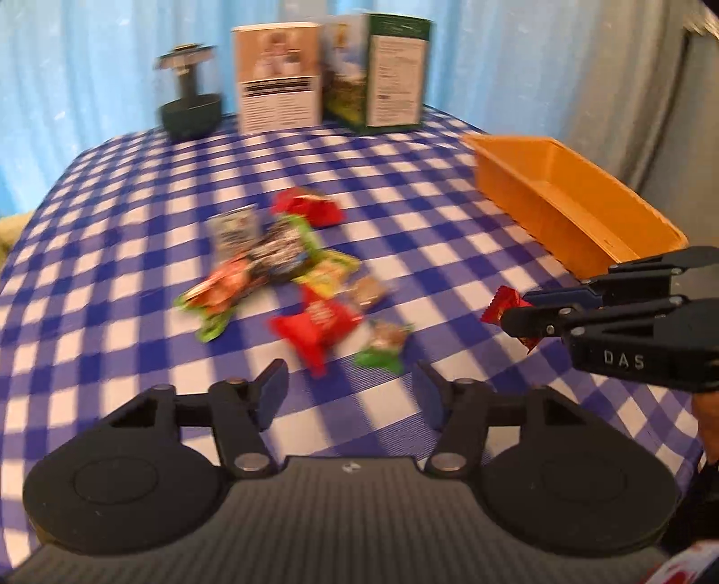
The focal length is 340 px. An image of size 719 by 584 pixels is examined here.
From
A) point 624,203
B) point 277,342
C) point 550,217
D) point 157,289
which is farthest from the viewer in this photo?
point 624,203

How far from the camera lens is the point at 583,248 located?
0.829ft

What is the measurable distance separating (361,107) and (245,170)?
0.207 m

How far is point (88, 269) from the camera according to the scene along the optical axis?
25.5 centimetres

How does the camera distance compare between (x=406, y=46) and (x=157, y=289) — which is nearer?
(x=157, y=289)

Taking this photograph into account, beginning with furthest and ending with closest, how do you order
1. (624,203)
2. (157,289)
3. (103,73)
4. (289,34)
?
(103,73), (289,34), (624,203), (157,289)

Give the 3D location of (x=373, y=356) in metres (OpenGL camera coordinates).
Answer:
(0.015, -0.047, -0.214)

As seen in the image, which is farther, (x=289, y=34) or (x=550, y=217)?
(x=289, y=34)

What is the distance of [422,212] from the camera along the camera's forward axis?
34.4cm

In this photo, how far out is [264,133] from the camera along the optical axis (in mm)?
494

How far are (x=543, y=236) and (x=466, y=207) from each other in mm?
95

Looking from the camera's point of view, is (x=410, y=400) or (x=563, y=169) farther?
(x=563, y=169)

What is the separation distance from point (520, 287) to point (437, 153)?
27.3cm

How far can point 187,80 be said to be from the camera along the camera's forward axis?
439 mm

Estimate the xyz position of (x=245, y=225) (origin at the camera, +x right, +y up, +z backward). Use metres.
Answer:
(-0.091, 0.052, -0.281)

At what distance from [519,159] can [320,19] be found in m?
0.411

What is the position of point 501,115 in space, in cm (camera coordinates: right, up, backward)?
(44.0, 49.3, -81.8)

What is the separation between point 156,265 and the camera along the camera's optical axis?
26.6 centimetres

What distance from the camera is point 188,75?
0.434 meters

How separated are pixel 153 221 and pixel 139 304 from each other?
12.0 centimetres

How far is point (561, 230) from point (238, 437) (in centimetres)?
32.1

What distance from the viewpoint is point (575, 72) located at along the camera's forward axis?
2.406 ft

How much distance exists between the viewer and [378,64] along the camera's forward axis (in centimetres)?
41.7
